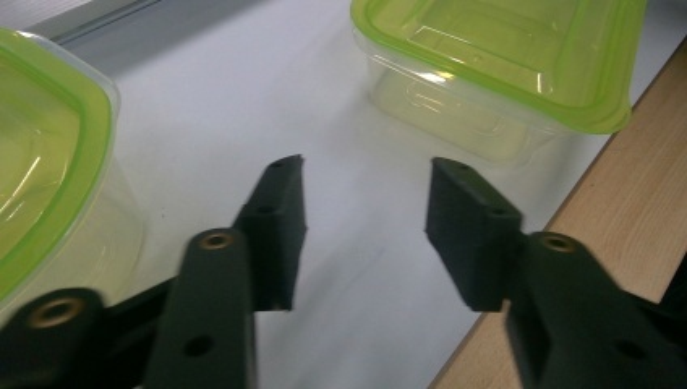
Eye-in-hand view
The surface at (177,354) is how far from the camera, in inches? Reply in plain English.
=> About 2.0in.
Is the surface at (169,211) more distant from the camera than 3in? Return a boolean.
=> True
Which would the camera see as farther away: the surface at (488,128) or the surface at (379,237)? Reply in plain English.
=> The surface at (488,128) sits farther back.
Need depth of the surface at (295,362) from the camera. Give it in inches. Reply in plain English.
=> Approximately 4.9in.
